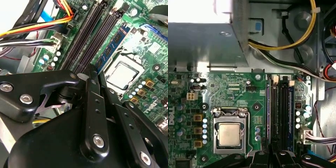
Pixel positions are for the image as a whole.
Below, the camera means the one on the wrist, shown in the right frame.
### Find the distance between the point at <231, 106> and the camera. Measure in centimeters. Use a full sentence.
The camera sees the point at <231, 106> at a depth of 20.7 centimeters.

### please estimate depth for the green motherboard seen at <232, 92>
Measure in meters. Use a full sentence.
The camera is separated from the green motherboard seen at <232, 92> by 0.208 meters.

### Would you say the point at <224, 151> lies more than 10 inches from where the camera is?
no

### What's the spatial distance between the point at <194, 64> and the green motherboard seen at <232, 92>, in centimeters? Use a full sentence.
Measured point to point, the point at <194, 64> and the green motherboard seen at <232, 92> are 6.4 centimeters apart.

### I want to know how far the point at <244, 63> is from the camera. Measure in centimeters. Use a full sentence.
The estimated depth of the point at <244, 63> from the camera is 18.3 centimeters.

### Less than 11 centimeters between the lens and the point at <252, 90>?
no

